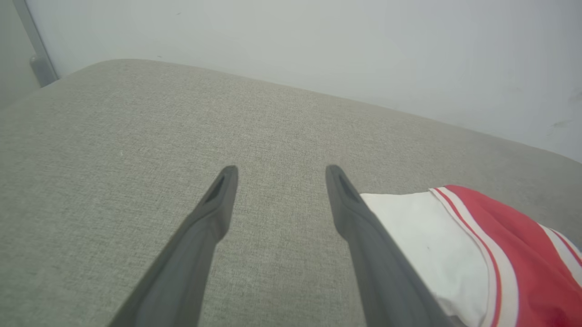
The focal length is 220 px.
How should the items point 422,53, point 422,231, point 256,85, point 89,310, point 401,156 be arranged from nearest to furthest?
point 89,310 → point 422,231 → point 401,156 → point 256,85 → point 422,53

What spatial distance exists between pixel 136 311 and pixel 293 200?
0.537 ft

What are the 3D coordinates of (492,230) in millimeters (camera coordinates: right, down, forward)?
(193, 70, 202)

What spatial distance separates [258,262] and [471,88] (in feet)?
2.192

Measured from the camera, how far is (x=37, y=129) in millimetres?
224

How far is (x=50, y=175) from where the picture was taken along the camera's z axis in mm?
187

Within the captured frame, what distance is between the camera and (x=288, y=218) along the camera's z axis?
0.639 feet

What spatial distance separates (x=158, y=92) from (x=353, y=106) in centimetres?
31.0

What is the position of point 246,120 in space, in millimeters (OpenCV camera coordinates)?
(-55, -47, 291)

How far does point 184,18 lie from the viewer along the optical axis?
0.498 meters

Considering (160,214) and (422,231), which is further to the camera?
(422,231)

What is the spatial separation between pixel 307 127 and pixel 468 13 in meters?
0.464

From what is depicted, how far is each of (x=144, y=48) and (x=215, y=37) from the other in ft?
0.627

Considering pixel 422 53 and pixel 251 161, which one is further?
pixel 422 53

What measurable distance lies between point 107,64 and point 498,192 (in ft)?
2.056

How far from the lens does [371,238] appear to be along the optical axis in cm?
6.8

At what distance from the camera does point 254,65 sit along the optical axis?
556 millimetres

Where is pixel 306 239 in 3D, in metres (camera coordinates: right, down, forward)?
(0.015, 0.069, 0.184)

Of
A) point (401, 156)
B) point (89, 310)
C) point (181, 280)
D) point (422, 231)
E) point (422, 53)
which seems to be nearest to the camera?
point (181, 280)

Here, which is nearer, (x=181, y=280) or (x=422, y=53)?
(x=181, y=280)

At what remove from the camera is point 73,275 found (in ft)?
0.460

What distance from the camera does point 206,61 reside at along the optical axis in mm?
558

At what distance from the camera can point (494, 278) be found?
0.176 m
